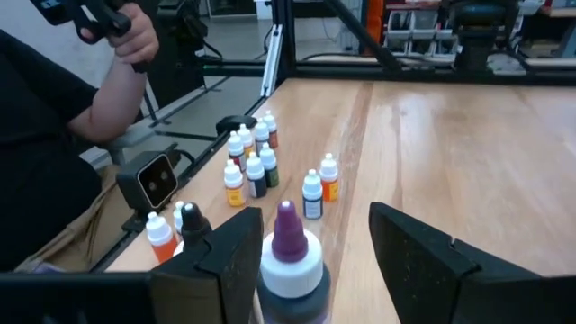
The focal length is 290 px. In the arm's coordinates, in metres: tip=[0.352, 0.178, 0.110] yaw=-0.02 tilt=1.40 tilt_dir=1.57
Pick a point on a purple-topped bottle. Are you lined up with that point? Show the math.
Purple-topped bottle: at (288, 257)
Going straight down, the gripper lands at: (319, 253)
Error right in the image ~ -0.013 m
Error up in the image ~ -0.003 m
Image right, in the arm's axes = (cos(yaw), sin(yaw)) = (cos(-0.02), sin(-0.02)) = (1.000, -0.020)
Image up, in the arm's axes = (-sin(yaw), cos(yaw)) = (0.020, 1.000)
Move = error right * image right + error up * image up = -0.013 * (1.000, -0.020) + (-0.003) * (0.020, 1.000) = (-0.013, -0.003) m
Goal = tip + move = (0.352, 0.178) + (-0.013, -0.003) = (0.339, 0.175) m
Distance to move = sqrt((-0.013)**2 + (-0.003)**2) = 0.013 m
Lined up (within 0.02 m)? 0.013 < 0.02, so yes
